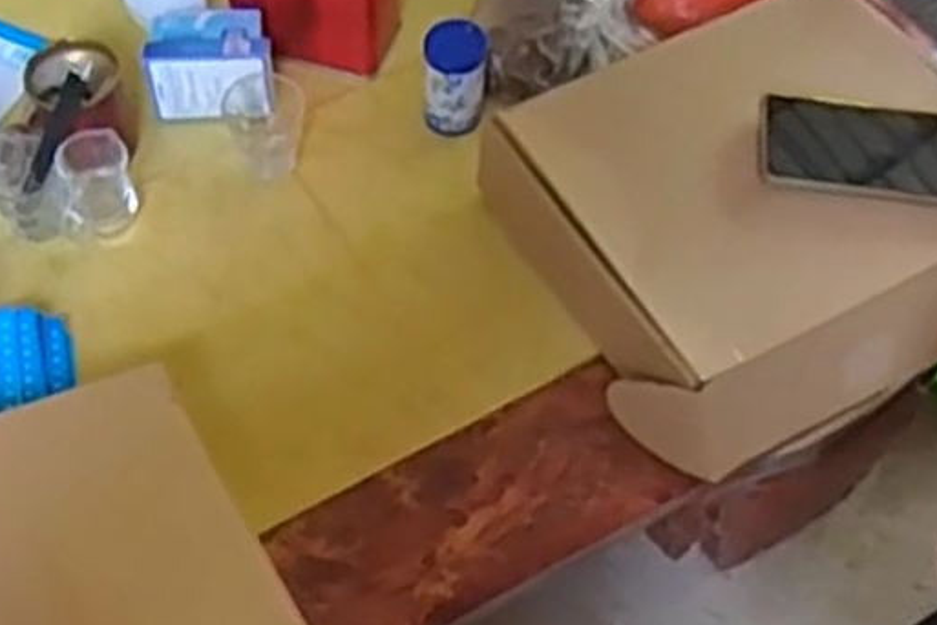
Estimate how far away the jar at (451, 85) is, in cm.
102.3
